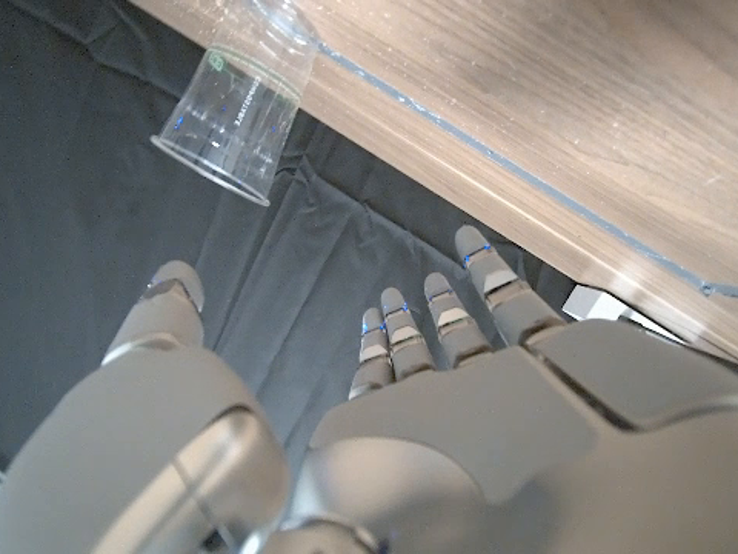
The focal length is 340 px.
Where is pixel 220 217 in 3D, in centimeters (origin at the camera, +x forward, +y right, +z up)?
(56.9, -25.1, 9.1)

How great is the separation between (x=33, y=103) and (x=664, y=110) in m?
0.872

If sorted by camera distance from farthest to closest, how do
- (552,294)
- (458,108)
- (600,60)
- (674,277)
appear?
(552,294)
(674,277)
(458,108)
(600,60)

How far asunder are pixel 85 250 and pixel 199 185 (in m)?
0.252

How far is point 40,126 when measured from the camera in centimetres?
59.3

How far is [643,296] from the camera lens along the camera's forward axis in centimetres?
40.8

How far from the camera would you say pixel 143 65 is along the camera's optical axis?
56.2 centimetres

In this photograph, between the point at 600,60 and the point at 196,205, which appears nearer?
the point at 600,60

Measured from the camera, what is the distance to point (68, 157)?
0.592 meters

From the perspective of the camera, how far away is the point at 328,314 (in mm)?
567

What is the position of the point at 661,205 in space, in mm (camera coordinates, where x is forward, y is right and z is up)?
(210, 172, 38)

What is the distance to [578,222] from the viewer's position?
31.4 cm

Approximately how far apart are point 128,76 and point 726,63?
730mm

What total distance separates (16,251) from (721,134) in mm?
937

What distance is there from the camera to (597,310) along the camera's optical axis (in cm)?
49.3

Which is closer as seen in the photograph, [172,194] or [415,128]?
[415,128]

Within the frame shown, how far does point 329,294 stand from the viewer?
563 millimetres

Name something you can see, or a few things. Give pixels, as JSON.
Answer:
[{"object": "clear cup", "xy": [242, 105]}]
